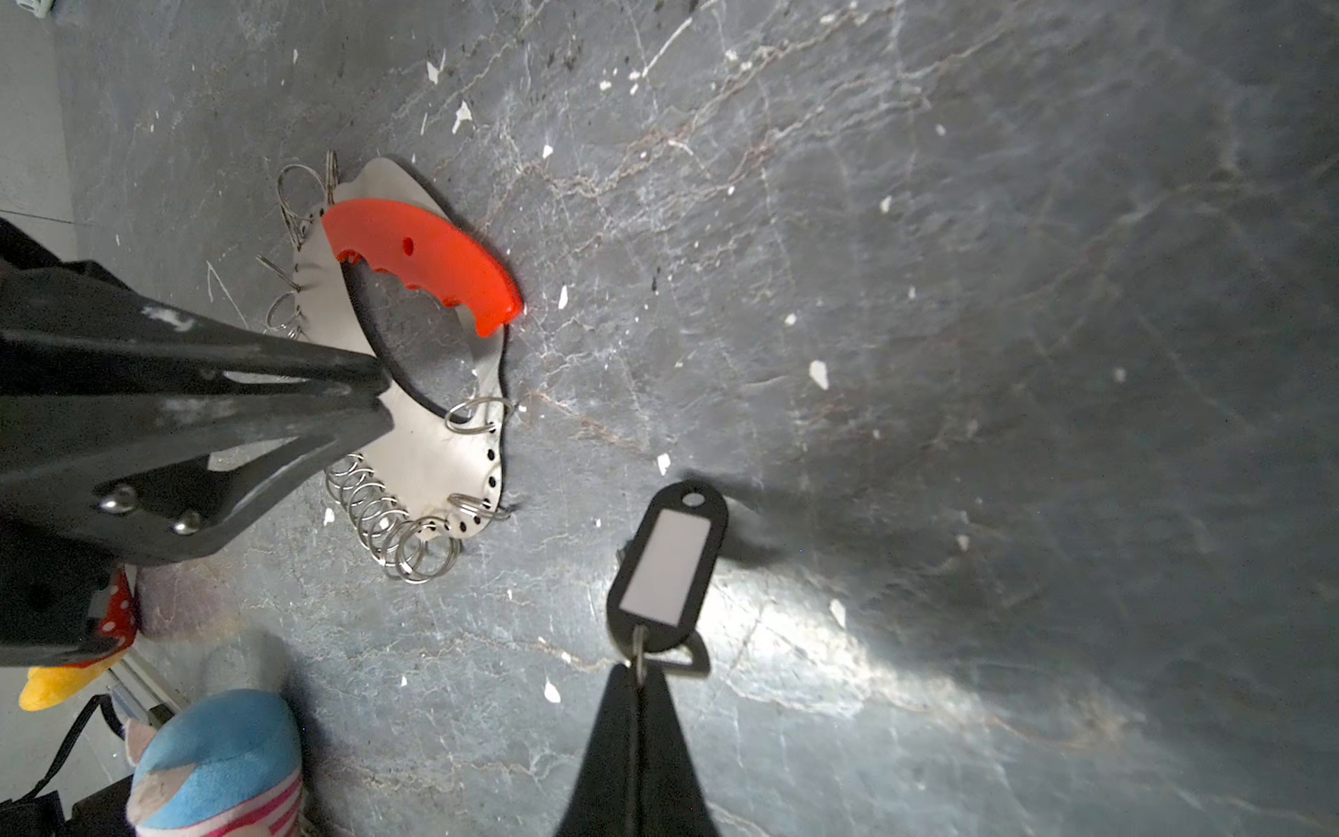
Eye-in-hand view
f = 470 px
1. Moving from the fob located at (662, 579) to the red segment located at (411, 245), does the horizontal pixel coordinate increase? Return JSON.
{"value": "no"}
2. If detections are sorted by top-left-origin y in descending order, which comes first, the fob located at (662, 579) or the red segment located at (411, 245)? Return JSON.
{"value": "the fob"}
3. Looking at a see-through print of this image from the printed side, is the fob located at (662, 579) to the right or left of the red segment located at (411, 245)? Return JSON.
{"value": "right"}
